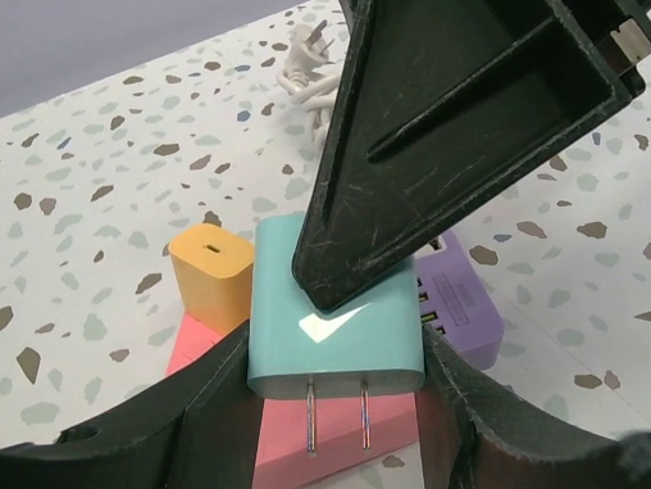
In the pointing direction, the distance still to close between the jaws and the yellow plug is 7.0 cm.
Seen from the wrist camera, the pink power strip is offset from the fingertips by 2.7 cm left.
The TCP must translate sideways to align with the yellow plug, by 6.3 cm left.
